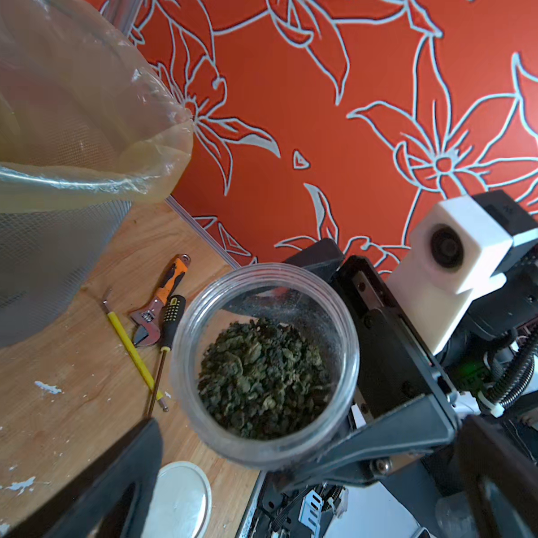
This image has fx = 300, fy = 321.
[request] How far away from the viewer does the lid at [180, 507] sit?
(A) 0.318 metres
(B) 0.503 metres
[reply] (A)
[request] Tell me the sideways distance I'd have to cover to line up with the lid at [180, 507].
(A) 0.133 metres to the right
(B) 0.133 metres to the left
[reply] (B)
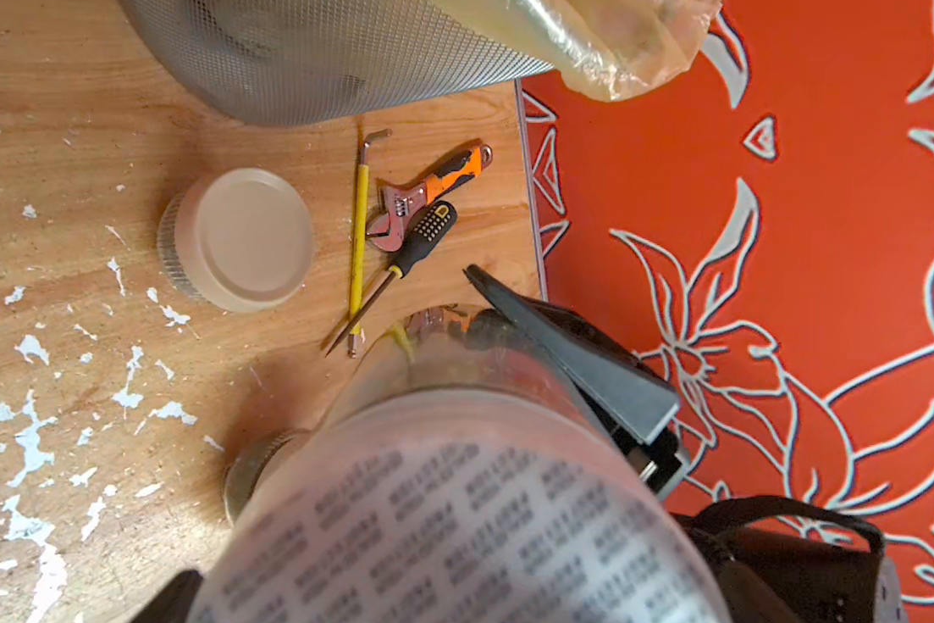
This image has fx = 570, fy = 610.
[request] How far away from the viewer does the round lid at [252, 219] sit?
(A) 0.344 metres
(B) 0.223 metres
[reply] (A)
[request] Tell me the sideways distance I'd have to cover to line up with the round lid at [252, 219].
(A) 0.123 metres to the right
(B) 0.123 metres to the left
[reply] (B)
